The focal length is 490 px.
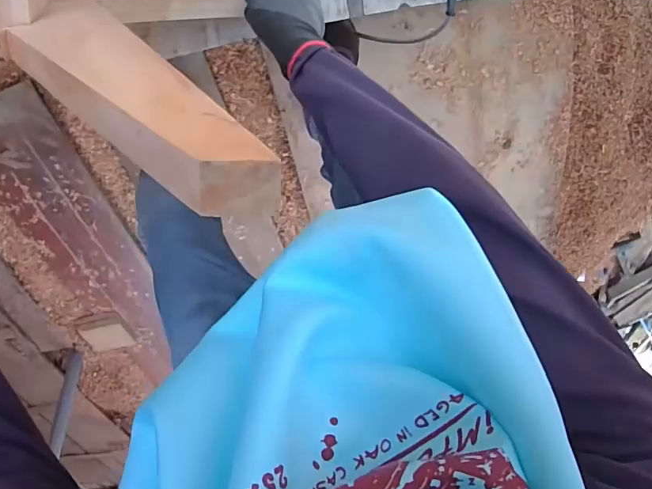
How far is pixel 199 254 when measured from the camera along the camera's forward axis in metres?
0.620

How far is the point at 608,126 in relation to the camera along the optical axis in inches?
49.61

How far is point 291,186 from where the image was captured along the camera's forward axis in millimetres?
1286

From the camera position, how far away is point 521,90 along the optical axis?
3.792 ft

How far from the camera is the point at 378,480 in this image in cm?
16.3

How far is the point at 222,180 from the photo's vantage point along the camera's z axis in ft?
0.706

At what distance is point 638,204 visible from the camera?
5.392 ft

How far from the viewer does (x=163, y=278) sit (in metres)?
0.625

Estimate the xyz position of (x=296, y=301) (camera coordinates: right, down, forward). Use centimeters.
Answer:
(-1.4, 2.8, 24.1)

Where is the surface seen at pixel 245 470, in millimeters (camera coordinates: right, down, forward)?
(-27, 90, 176)

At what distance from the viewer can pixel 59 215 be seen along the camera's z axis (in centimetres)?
116.8

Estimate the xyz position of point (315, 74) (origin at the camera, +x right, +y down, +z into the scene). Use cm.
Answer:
(-0.6, -15.1, 41.8)
